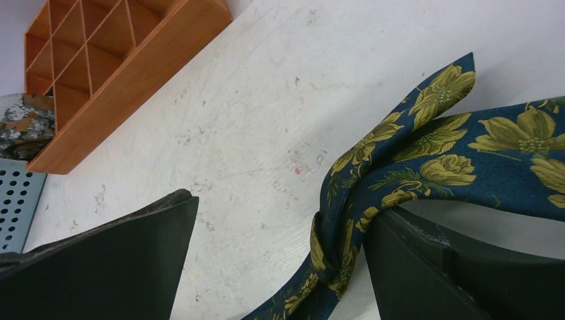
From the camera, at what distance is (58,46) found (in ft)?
1.350

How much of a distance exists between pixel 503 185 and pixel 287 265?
0.484ft

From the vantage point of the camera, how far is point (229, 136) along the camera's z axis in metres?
0.268

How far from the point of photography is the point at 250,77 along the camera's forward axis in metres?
0.266

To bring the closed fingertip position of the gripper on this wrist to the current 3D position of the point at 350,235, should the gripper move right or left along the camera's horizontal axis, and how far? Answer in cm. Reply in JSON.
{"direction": "right", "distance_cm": 3.7}

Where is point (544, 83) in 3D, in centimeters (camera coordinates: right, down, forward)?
(14.3, -4.1, 15.4)

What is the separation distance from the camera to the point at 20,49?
50.9 centimetres

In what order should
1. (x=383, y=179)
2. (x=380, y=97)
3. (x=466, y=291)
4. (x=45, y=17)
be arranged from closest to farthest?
(x=466, y=291), (x=383, y=179), (x=380, y=97), (x=45, y=17)

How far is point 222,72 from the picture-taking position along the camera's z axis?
0.938 feet

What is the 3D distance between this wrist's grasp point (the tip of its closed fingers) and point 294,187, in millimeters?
76

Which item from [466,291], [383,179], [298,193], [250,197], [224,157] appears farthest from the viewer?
[224,157]

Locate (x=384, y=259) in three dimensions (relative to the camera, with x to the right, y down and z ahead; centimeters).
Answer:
(3.9, 3.8, 10.9)

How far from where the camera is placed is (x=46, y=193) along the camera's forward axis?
452 mm

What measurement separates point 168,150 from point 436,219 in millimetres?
258

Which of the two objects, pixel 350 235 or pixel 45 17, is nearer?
pixel 350 235

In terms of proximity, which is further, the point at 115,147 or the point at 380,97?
the point at 115,147

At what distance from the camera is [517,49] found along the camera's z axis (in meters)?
0.163

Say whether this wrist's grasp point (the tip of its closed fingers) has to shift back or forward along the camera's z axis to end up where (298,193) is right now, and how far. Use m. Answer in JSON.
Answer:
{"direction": "forward", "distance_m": 0.072}

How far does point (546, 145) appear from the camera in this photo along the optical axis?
0.118 metres

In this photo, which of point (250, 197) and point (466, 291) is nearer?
point (466, 291)

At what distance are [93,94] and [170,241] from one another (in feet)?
0.937

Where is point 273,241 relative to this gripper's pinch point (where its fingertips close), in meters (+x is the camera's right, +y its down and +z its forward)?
(-0.002, 0.046, 0.077)

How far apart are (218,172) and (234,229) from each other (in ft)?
0.182

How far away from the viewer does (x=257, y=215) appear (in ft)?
0.781

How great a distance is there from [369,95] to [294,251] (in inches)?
4.96

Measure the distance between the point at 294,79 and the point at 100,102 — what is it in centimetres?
22.9

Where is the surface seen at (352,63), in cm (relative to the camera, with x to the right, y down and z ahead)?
(5.3, -7.1, 21.5)
